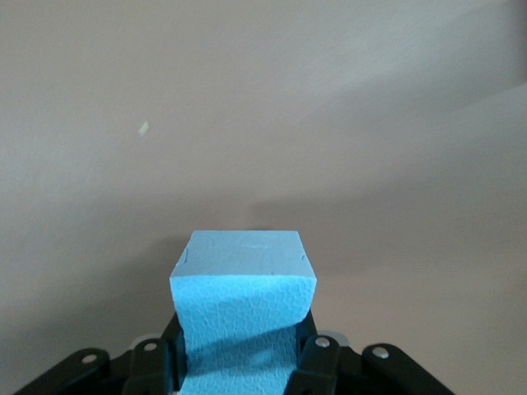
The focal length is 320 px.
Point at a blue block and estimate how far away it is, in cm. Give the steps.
Position in the image: (242, 284)
Edges: (177, 313), (306, 313)
Apparent size = 306 - 177 = 129 px
Actual size ~ 5.1 cm
Distance = focal length * actual size / apparent size = 320 * 5.1 / 129 = 12.7 cm
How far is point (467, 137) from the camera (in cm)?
24.5
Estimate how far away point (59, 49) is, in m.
0.213
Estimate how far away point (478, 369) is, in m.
0.284
